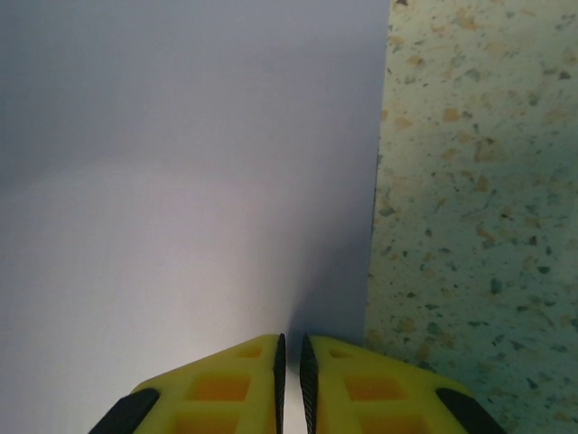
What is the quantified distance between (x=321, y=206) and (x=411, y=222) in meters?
0.021

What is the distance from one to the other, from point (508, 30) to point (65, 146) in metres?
0.134

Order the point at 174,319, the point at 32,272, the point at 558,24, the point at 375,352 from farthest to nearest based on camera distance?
the point at 32,272 → the point at 174,319 → the point at 375,352 → the point at 558,24

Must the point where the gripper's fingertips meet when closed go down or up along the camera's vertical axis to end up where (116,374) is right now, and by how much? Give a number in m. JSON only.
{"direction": "down", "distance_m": 0.023}

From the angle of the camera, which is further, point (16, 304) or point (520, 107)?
point (16, 304)

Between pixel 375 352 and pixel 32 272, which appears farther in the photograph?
pixel 32 272

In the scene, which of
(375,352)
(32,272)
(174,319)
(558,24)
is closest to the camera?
(558,24)

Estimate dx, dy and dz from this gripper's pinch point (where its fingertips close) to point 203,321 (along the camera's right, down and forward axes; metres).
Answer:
(-0.028, -0.004, 0.015)

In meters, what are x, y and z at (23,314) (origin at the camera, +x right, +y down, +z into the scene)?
(-0.119, 0.042, 0.156)

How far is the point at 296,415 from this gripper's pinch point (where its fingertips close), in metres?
0.020

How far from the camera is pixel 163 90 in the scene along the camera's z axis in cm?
10.1

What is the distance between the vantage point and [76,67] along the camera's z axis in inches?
4.55

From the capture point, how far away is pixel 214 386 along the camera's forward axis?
7.1cm

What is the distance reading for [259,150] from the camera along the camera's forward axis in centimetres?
9.0

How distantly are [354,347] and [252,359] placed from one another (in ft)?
0.076

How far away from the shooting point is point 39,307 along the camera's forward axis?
0.149 m

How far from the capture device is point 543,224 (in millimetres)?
66

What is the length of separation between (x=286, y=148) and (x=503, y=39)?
4.8 centimetres

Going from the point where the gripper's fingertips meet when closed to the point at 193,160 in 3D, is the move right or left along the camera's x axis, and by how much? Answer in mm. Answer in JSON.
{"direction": "left", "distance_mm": 29}

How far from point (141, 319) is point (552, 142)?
0.124 meters

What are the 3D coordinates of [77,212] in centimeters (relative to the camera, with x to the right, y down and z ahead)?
(-7.7, -0.3, 12.7)

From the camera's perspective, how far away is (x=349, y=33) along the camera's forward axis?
7.6 centimetres

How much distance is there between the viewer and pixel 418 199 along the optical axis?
0.246 feet

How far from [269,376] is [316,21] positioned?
76 mm

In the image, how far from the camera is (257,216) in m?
0.093

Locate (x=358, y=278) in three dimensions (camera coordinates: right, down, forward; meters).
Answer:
(0.016, 0.014, 0.084)

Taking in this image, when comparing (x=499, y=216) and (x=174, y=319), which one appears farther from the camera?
(x=174, y=319)
